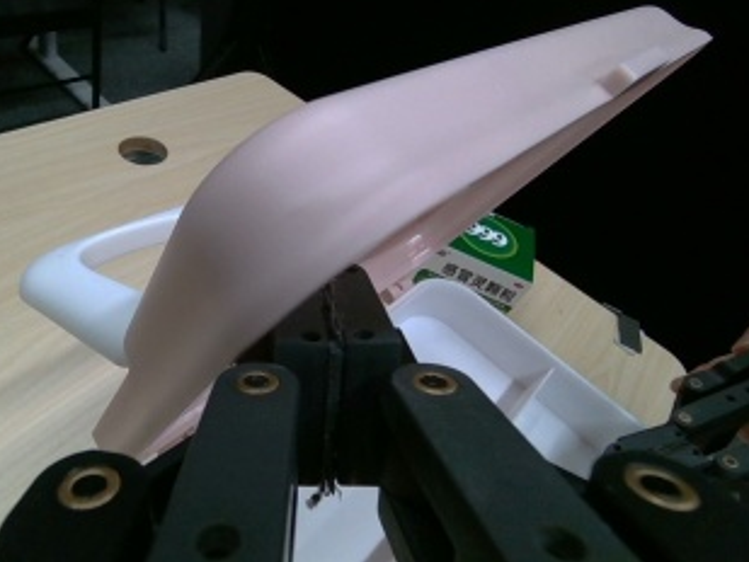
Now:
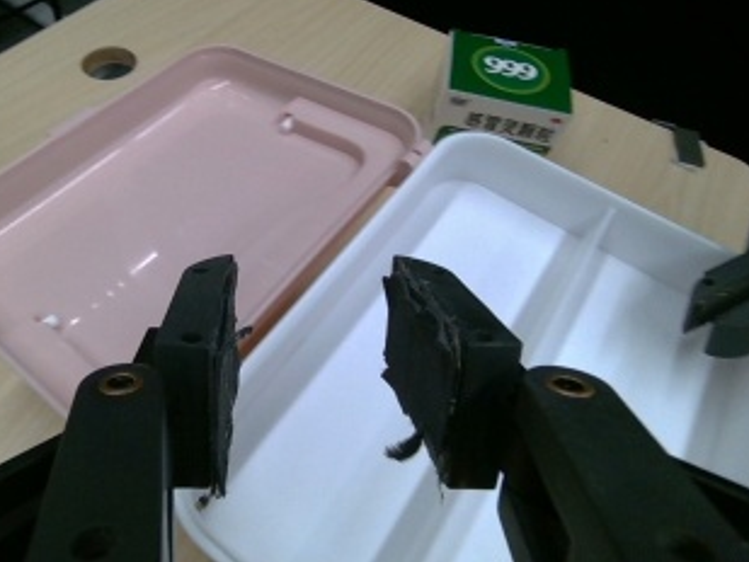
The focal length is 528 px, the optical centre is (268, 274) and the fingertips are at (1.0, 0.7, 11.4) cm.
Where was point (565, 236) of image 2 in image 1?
[512, 383]
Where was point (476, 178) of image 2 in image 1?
[445, 319]
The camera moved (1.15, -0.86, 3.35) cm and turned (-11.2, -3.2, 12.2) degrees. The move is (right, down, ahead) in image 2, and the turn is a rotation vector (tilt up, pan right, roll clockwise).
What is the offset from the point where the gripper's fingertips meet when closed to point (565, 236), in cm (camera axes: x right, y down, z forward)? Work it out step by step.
Same point in image 1: (512, 383)
Lens distortion: small, but the shift is too small to rely on once the turn is undone
Depth ≈ 24.8 cm
Right of the camera ≈ 14.1 cm
Down from the camera ≈ -1.8 cm
Offset = (right, down, depth) - fingertips = (14.1, -1.8, 24.8) - (1.0, 0.7, 11.4) = (13.1, -2.5, 13.4) cm
Would closing now pinch that exact spot? no
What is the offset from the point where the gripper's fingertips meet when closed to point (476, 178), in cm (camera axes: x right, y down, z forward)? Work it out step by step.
Same point in image 1: (445, 319)
Lens distortion: small
With the camera's turn undone = (445, 319) rotated by (11.2, 3.2, -12.2) degrees = (475, 173)
Disparity in y = 173 - 178 = -5 px, too small to triangulate
Depth ≈ 26.1 cm
Right of the camera = (x - centre x) * depth / focal length = (476 - 268) * 26.1 / 528 = 10.3 cm
Down from the camera = (y - centre y) * depth / focal length = (178 - 274) * 26.1 / 528 = -4.7 cm
Offset = (right, down, depth) - fingertips = (10.3, -4.7, 26.1) - (1.0, 0.7, 11.4) = (9.3, -5.4, 14.7) cm
Would closing now pinch that exact spot? no
